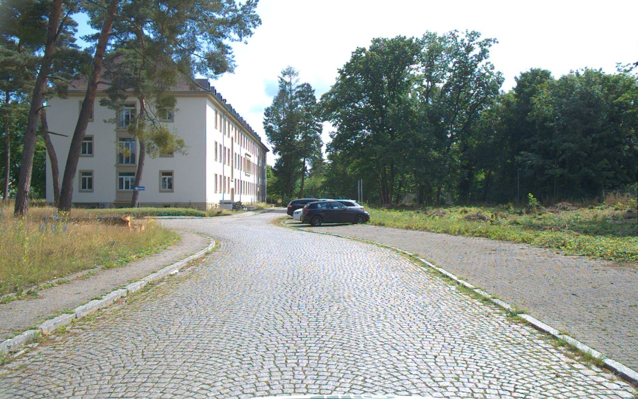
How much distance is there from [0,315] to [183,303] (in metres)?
2.36

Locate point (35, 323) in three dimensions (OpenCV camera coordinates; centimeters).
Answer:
(-358, 151, 666)

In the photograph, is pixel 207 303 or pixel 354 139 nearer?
pixel 207 303

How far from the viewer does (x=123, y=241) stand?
14728 mm

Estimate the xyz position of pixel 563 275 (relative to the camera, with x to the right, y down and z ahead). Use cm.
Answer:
(495, 155, 1109)

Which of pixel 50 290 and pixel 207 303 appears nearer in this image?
pixel 207 303

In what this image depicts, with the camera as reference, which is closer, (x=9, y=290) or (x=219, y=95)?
(x=9, y=290)

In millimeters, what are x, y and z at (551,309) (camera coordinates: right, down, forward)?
(3300, 1566, 7799)

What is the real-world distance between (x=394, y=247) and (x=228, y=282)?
30.6 ft

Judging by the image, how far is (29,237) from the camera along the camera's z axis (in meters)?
12.5

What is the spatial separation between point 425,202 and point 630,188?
84.1ft

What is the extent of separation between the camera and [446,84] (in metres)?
75.7

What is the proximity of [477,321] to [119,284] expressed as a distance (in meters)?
6.33

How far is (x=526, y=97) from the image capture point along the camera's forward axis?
7501cm

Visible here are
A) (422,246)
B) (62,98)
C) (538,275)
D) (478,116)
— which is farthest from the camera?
(478,116)

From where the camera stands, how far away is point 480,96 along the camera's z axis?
247 ft

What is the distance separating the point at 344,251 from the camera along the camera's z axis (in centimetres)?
1600

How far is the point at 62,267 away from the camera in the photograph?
34.1 feet

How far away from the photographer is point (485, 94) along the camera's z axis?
75.8 m

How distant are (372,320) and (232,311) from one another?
193 cm

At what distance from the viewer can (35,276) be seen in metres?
9.19

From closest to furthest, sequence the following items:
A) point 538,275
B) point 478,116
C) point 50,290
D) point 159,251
point 50,290 → point 538,275 → point 159,251 → point 478,116

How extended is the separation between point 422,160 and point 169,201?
3171 cm
